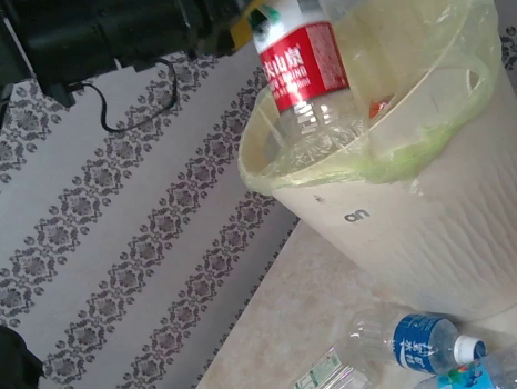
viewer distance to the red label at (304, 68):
33 centimetres
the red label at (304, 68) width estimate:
6 centimetres
